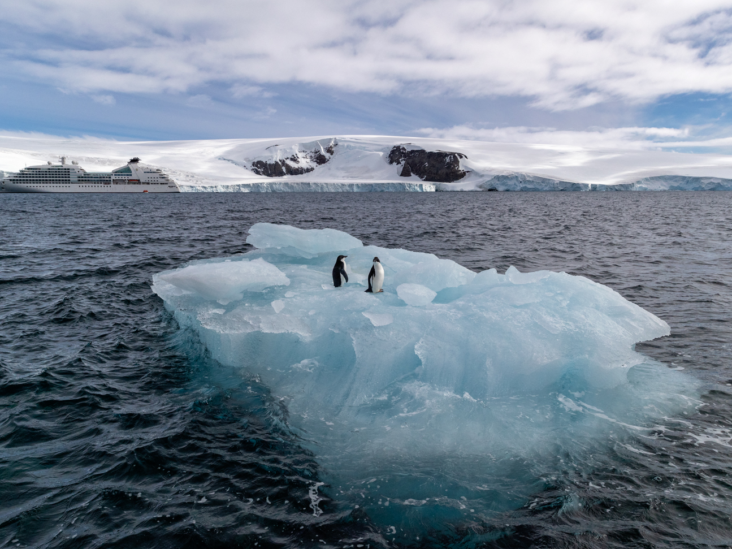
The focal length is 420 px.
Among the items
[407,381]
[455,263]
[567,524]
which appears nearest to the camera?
[567,524]

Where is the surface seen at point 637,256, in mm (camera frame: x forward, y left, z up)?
(15210, -9819, 638)

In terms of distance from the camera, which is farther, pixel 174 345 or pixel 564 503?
pixel 174 345

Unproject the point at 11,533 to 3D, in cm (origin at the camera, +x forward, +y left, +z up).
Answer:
(345, 291, -213)

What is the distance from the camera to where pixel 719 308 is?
9.01 m

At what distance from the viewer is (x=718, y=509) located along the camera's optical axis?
374cm

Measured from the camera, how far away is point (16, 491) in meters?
3.92

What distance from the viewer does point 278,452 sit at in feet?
14.9

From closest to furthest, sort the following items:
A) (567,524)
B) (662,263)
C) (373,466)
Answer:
(567,524), (373,466), (662,263)

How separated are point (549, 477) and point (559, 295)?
3.36 m

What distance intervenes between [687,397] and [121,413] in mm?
7350

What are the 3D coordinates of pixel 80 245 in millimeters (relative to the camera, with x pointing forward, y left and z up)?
(17314, 11813, 1221)

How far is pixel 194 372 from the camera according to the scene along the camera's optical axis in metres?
6.41

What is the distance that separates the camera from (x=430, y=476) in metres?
4.09

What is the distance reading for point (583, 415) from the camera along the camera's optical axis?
508cm

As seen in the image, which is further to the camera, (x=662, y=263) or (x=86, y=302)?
(x=662, y=263)

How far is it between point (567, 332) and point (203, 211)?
36553 mm

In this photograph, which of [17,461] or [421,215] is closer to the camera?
[17,461]

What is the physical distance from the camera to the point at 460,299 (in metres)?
6.83

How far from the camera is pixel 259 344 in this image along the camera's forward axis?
6.70 m

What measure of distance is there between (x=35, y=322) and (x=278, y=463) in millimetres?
6810

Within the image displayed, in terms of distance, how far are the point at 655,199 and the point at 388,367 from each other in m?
64.7

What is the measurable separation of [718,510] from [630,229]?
23494 mm
